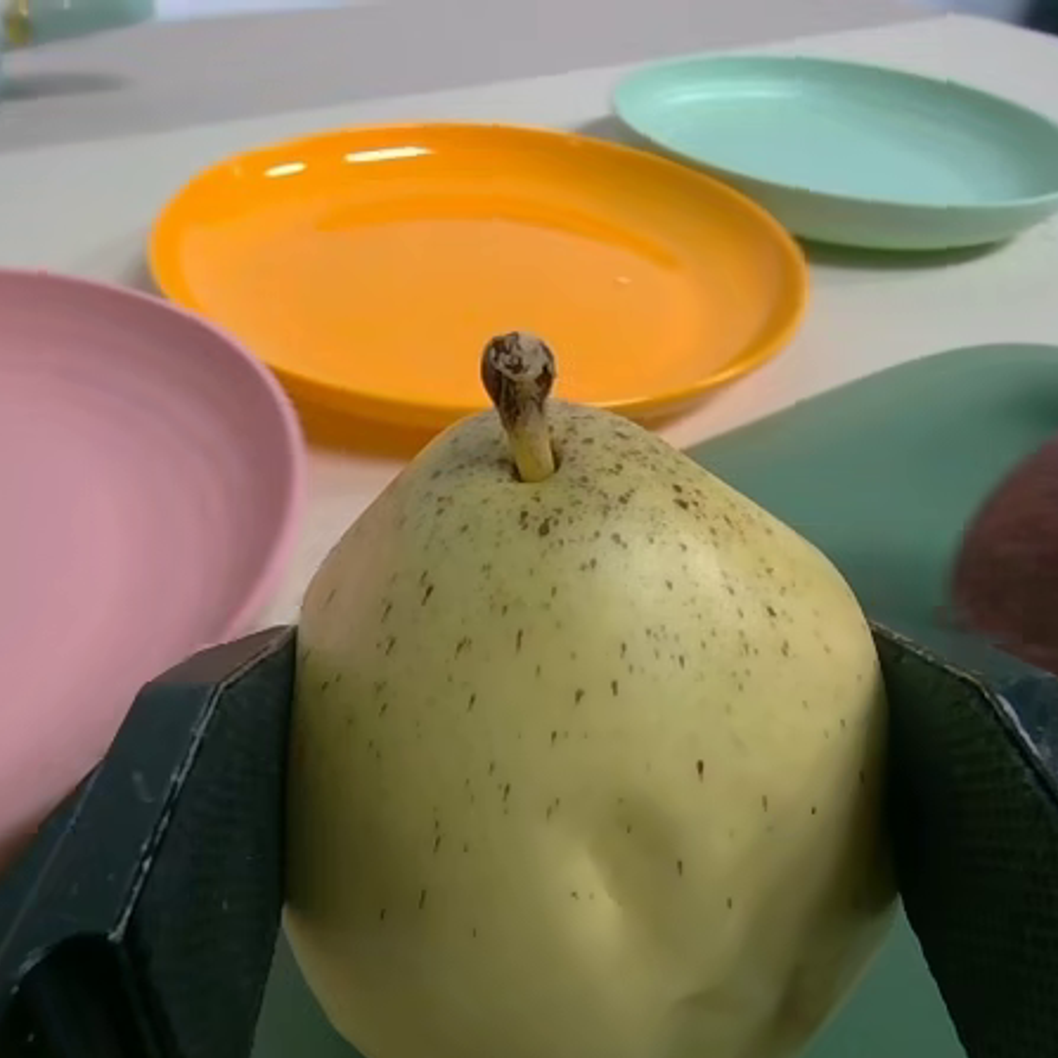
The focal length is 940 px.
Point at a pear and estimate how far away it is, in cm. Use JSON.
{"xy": [590, 876], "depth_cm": 7.3}
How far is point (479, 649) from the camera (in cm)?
7.7
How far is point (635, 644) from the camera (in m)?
0.076
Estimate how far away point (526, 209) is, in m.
0.341
